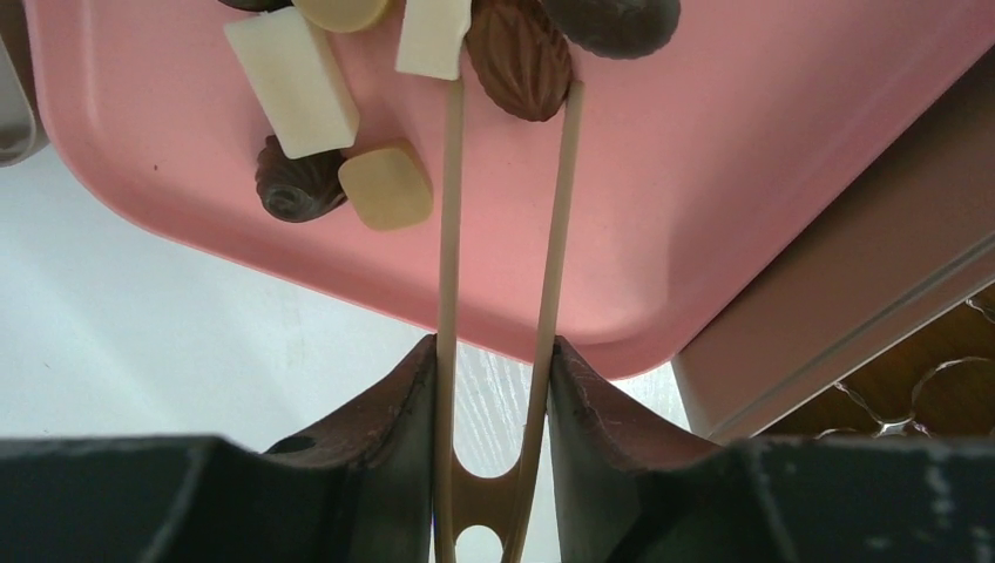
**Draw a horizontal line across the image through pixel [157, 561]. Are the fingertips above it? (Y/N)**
Y.

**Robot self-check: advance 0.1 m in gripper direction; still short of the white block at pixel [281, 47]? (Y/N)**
N

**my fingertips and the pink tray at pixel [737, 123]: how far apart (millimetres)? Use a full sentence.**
Measured at the fingertips, my distance to the pink tray at pixel [737, 123] is 98 mm.

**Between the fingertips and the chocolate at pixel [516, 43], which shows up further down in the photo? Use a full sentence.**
In the photo, the fingertips appear further down.

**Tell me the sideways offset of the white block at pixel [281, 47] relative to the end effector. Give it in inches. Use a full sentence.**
The left-right offset of the white block at pixel [281, 47] with respect to the end effector is 2.1 in left.

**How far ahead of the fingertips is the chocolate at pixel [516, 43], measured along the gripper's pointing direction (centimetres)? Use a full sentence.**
The remaining forward travel before the fingers are even with the chocolate at pixel [516, 43] is 4.3 cm.

